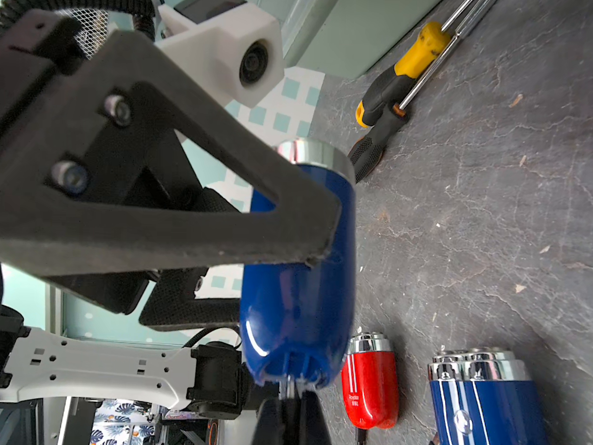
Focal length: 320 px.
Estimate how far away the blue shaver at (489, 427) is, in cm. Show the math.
True size ≈ 5.2 cm
Edge pixels: (440, 440), (541, 415)
Size in the image = sqrt((541 - 440)^2 + (440 - 415)^2) = 104 px
Depth = focal length * true size / size in the image = 320 * 5.2 / 104 = 16.0 cm
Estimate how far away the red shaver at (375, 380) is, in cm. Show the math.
True size ≈ 4.7 cm
Edge pixels: (341, 384), (396, 379)
Size in the image = sqrt((396 - 341)^2 + (384 - 379)^2) = 55 px
Depth = focal length * true size / size in the image = 320 * 4.7 / 55 = 27.3 cm
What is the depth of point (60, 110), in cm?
7.9
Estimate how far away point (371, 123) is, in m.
0.34
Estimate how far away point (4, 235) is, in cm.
6.9
